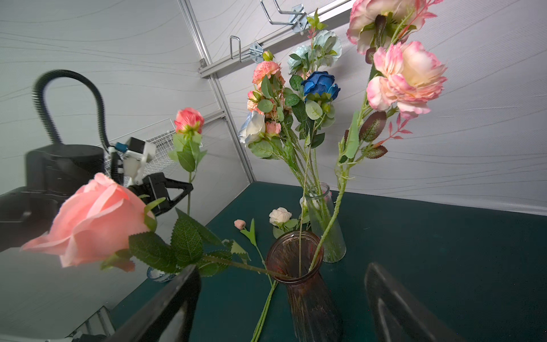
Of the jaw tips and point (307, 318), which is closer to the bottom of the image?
point (307, 318)
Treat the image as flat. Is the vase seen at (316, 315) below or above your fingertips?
below
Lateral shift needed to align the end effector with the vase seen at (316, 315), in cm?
right 6.4 centimeters
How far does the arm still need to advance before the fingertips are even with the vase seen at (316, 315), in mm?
approximately 133 millimeters
